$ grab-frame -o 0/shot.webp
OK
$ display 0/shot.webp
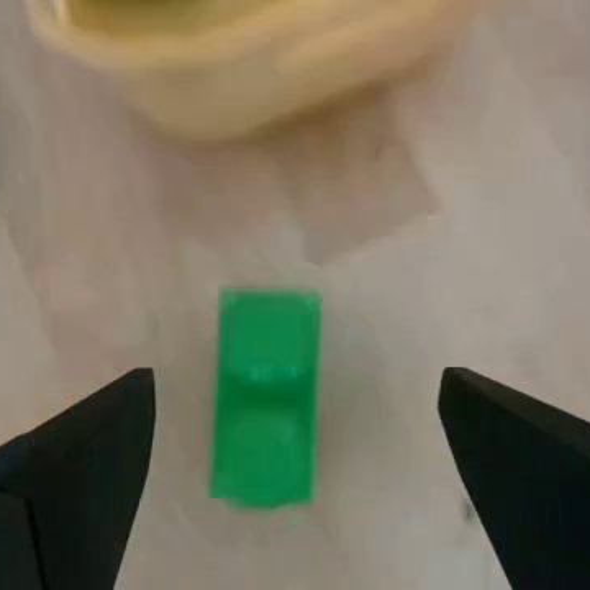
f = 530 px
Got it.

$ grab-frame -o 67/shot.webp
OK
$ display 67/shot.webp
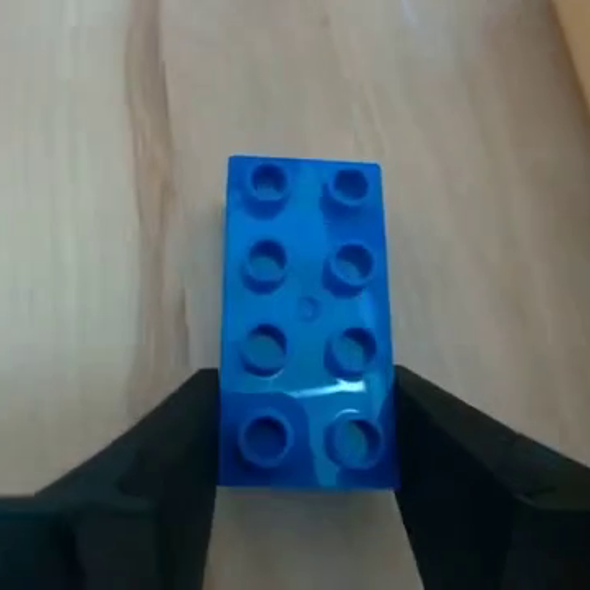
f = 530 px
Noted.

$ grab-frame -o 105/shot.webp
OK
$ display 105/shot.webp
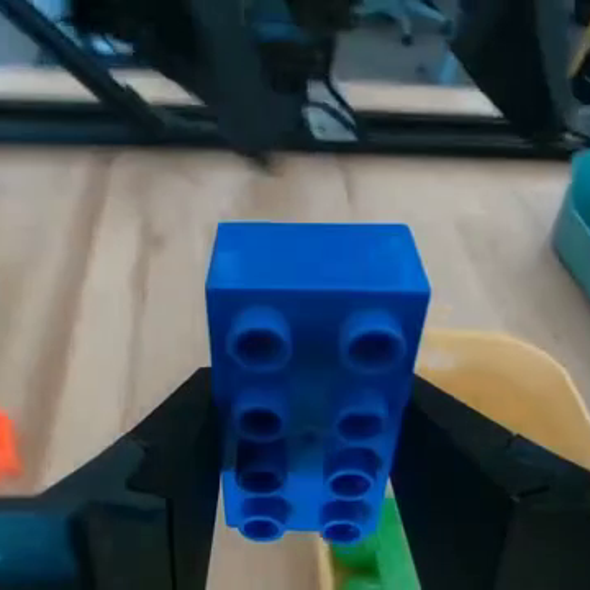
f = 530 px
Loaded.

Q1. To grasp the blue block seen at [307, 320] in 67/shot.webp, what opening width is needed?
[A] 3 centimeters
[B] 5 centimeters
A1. [A] 3 centimeters

